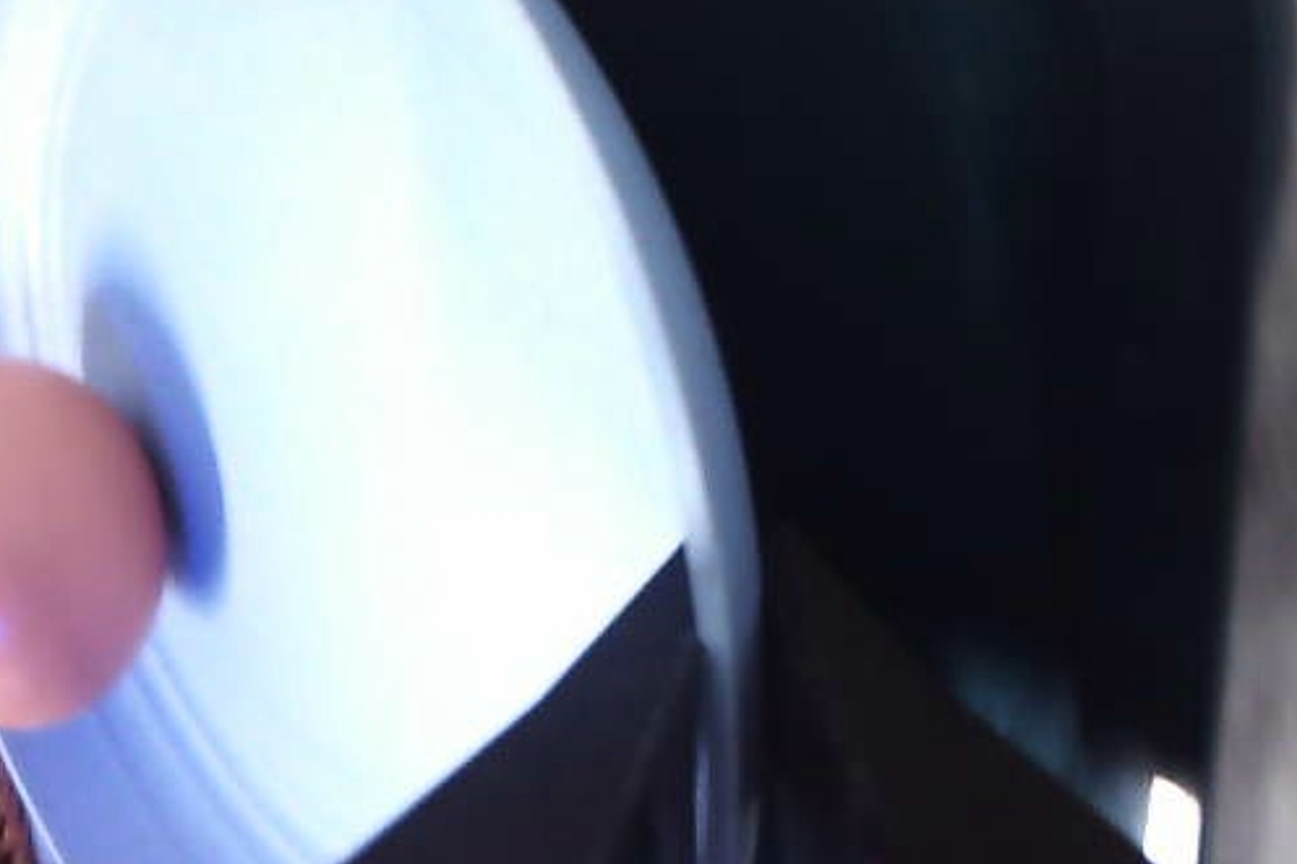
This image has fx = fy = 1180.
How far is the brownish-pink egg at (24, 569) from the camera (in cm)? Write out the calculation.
True size ≈ 5.7 cm
Edges: (24, 364), (24, 726)
Apparent size = 726 - 364 = 362 px
Depth = focal length * true size / apparent size = 1180 * 5.7 / 362 = 18.6 cm
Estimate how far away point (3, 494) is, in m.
0.180
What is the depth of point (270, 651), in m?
0.191
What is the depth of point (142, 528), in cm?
19.5
